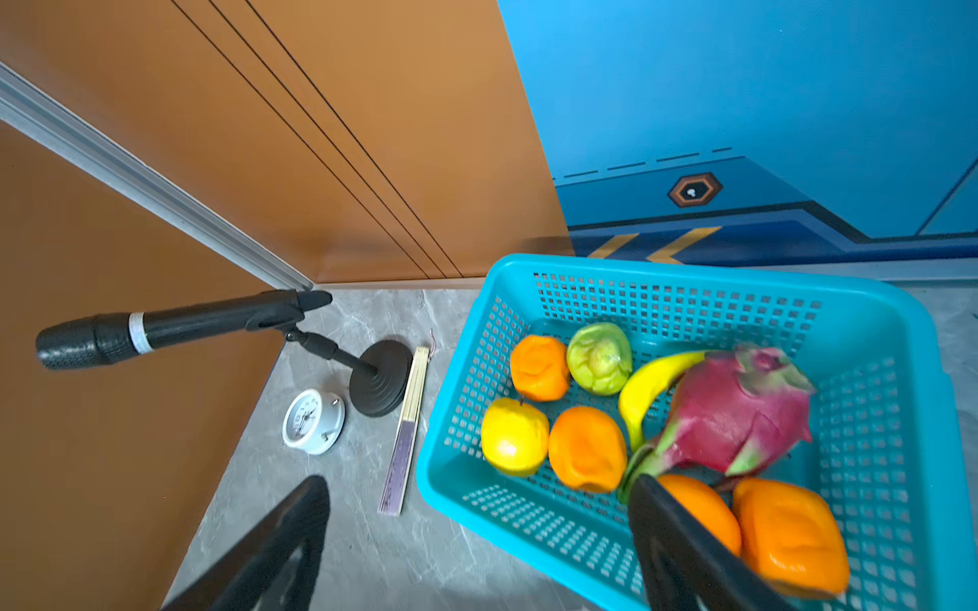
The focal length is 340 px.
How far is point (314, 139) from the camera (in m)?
0.409
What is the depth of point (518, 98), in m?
0.307
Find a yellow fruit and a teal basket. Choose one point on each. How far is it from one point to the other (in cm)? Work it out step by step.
Yellow fruit: pixel (514, 423), depth ≈ 34.9 cm
Teal basket: pixel (853, 329), depth ≈ 26.9 cm
Difference in the image plane ≈ 27.7 cm
Depth difference = 34.9 - 26.9 = 8.0 cm
Total distance = sqrt(difference in the image plane^2 + depth difference^2) = sqrt(27.7^2 + 8.0^2) = 28.8 cm
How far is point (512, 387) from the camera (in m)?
0.436
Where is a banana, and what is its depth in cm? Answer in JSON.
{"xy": [653, 378], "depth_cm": 35.0}
